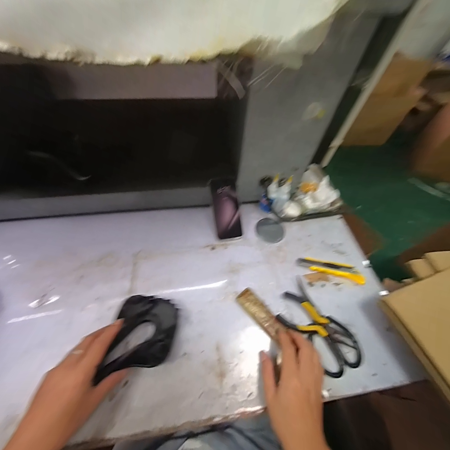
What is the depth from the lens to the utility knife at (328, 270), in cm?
47.9
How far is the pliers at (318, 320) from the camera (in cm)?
40.1
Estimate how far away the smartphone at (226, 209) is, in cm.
51.5
